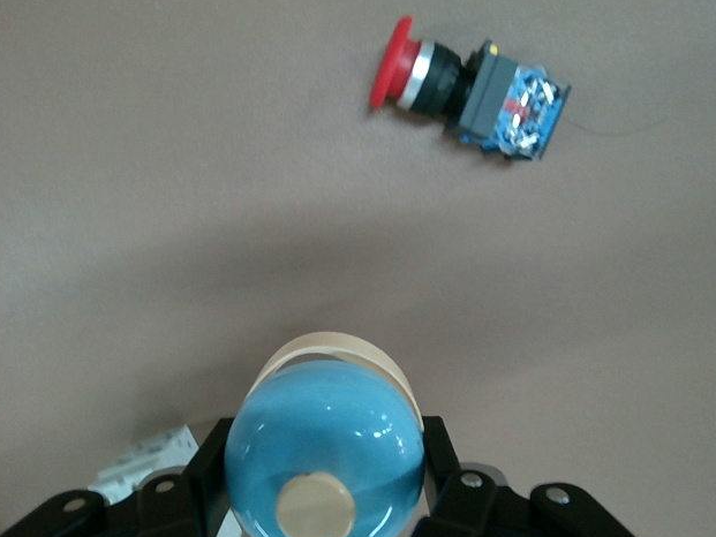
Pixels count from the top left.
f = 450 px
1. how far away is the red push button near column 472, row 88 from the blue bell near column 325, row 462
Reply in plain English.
0.154 meters or so.
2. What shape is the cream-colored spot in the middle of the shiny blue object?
Round, like a disc
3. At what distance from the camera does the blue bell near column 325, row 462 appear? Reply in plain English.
Depth: 0.113 meters.
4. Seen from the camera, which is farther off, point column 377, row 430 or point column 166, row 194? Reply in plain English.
Point column 166, row 194 is farther.
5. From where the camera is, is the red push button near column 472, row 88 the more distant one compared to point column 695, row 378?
no
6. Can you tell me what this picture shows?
A black gripper is at a shiny blue rounded object with a cream rim and cream center, while a red-capped push button with a black and blue body lies on a plain greyish surface.
